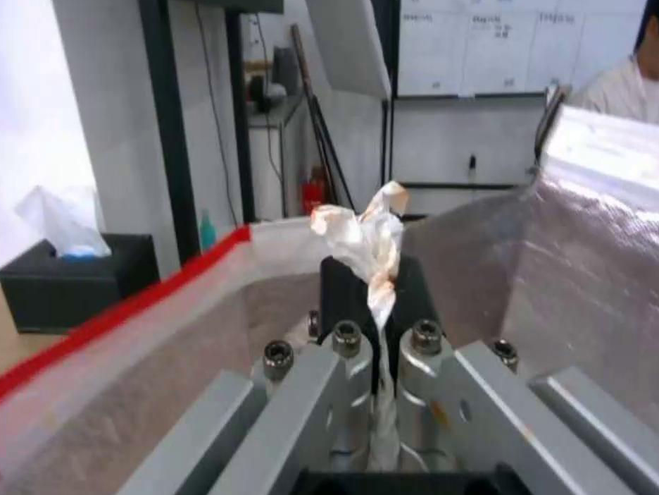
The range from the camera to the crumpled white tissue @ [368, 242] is 0.12m.
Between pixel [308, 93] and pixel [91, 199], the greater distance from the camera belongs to pixel [308, 93].
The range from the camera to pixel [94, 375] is 0.16m.
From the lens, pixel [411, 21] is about 2.39m away.
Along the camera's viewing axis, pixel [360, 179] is 2.98m out.
